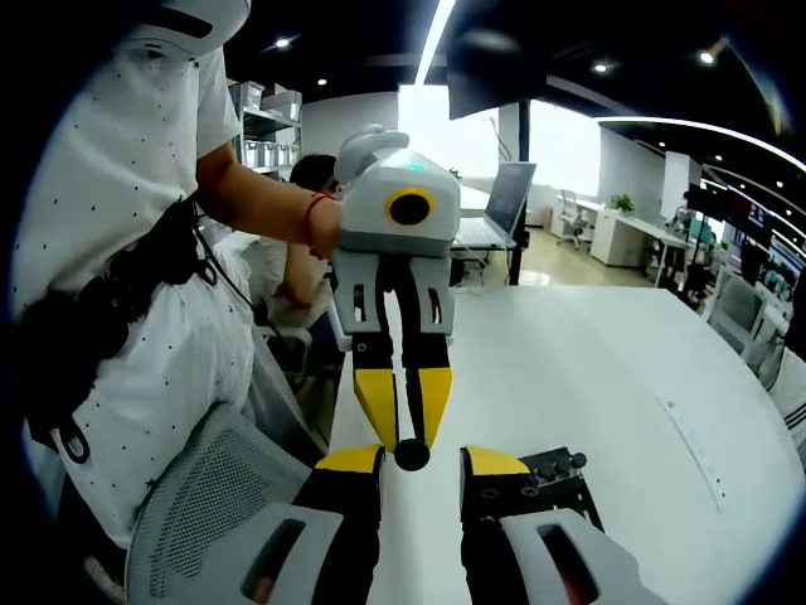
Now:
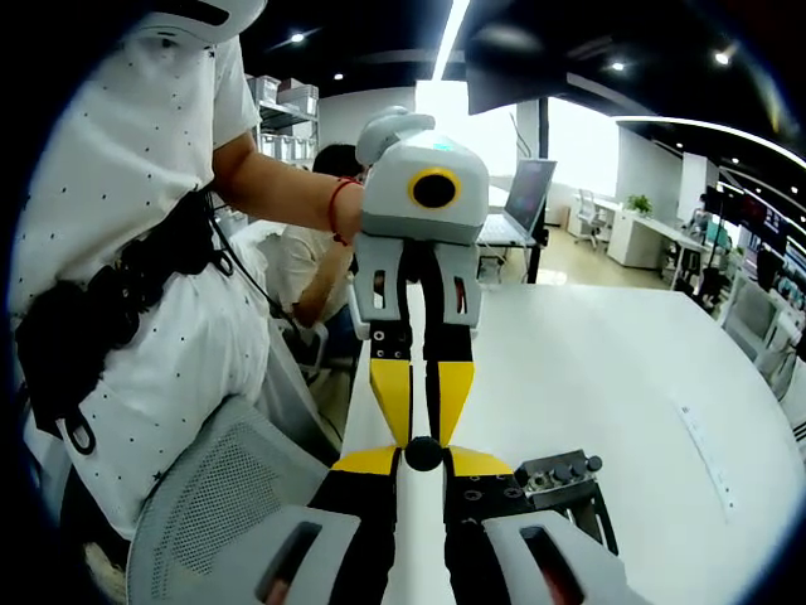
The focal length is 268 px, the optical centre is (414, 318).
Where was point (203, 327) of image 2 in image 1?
[190, 335]
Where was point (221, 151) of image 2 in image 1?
[203, 162]
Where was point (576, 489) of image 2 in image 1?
[562, 486]
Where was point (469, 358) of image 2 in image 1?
[446, 364]
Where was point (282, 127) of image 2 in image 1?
[266, 134]
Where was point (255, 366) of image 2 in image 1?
[240, 373]
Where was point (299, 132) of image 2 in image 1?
[282, 139]
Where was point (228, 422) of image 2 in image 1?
[217, 429]
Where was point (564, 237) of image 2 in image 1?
[547, 238]
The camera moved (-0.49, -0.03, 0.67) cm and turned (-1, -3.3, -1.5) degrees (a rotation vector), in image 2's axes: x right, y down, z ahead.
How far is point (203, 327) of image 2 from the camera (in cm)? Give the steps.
Match in image 1: (190, 335)
Lens distortion: too large to triangulate
Depth ≈ 16.9 cm
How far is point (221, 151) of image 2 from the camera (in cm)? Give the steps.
Match in image 1: (203, 162)
Lens distortion: too large to triangulate
Depth ≈ 22.8 cm
